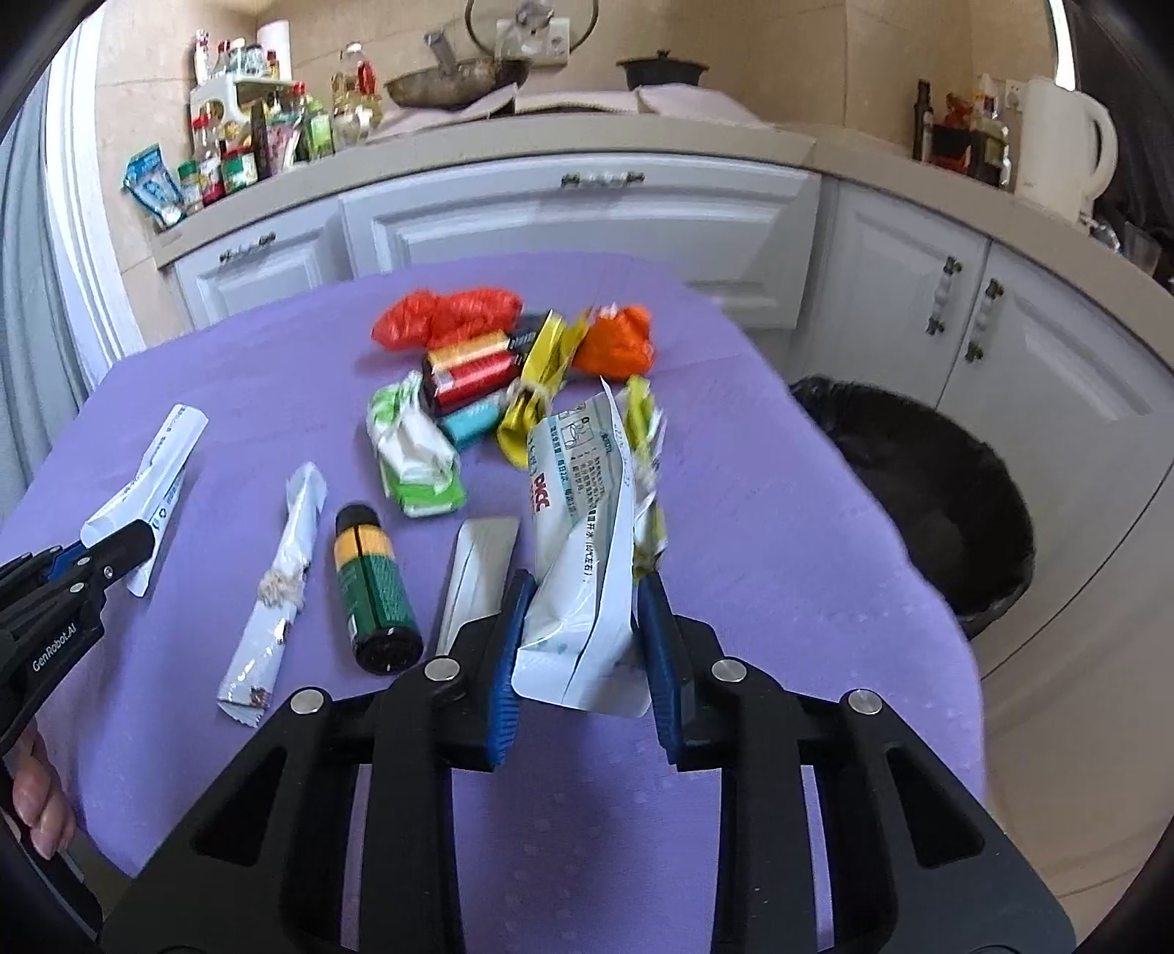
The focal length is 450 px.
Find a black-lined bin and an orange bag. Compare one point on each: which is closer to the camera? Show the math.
Black-lined bin: at (954, 470), depth ~ 34.4 cm
Orange bag: at (616, 340), depth ~ 23.0 cm
Compare the depths: 23.0 < 34.4
Answer: orange bag
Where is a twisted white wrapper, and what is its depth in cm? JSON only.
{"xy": [282, 573], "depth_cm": 14.3}
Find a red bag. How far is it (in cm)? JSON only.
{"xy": [439, 318], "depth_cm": 26.6}
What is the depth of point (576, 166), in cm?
54.4
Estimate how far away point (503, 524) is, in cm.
17.6
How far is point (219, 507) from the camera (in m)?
0.188
